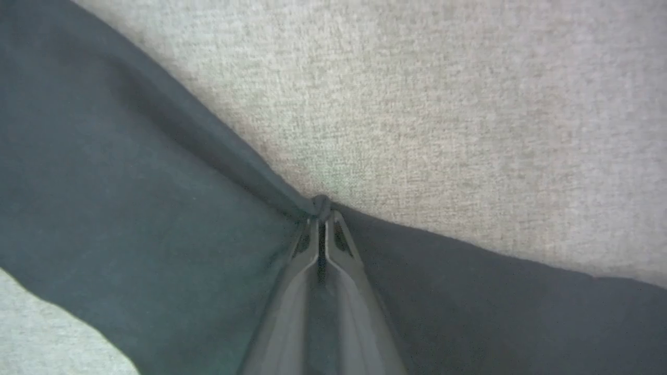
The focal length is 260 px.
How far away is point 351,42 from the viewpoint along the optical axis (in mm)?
90

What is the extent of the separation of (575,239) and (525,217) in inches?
0.88

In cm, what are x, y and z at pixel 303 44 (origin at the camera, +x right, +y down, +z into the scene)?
(-1.0, -4.9, 9.1)

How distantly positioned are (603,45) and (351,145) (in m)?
0.10

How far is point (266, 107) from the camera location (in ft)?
0.30

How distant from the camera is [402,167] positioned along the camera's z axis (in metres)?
0.09

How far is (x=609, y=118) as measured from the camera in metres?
0.09

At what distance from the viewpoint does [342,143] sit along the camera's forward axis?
92 millimetres

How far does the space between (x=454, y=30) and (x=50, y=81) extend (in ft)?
0.49

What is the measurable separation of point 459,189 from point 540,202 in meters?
0.03

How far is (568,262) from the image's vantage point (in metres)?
0.10

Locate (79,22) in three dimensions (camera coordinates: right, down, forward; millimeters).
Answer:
(-92, -58, 88)

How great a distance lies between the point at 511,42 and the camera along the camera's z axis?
90 millimetres

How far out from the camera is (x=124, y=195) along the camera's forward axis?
0.10 m

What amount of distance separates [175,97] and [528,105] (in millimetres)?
128

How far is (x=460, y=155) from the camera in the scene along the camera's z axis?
0.09m

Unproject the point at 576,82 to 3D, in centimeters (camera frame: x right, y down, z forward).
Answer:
(9.0, -3.7, 9.0)

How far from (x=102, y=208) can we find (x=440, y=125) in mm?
132
